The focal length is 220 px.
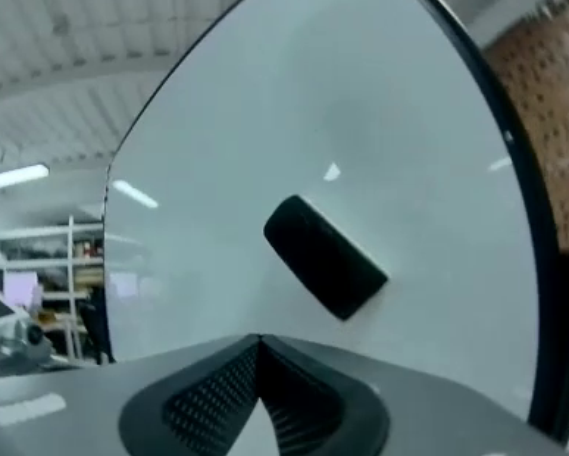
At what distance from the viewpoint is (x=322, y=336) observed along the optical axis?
0.665 ft

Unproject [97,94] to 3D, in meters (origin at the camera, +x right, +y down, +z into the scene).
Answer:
(-2.068, -1.505, 1.761)

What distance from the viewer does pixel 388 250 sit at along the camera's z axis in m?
0.177

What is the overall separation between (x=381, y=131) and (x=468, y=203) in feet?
0.314

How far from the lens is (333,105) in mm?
217

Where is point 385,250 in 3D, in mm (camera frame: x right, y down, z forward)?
(85, 19, 178)

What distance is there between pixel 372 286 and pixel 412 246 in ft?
0.152

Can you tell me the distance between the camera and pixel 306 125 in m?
0.235

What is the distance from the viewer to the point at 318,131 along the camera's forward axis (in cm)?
22.5

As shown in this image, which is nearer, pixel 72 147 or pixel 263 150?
pixel 263 150

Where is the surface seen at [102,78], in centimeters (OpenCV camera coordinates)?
(-168.5, -141.3, 144.1)

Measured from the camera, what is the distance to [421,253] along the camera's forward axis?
6.35 inches

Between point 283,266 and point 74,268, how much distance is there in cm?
330.7

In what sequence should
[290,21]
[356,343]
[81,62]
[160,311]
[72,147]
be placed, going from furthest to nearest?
[72,147]
[81,62]
[160,311]
[290,21]
[356,343]

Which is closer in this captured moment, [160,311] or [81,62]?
[160,311]

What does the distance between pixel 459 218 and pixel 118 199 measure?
3.078ft

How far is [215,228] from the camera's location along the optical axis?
31.4 cm

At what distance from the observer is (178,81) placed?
0.482m

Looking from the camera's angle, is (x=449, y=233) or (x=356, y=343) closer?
(x=449, y=233)

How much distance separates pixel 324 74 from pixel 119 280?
0.789 m

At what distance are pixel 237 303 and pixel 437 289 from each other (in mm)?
221

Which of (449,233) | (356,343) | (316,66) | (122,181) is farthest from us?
(122,181)

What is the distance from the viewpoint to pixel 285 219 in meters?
0.204
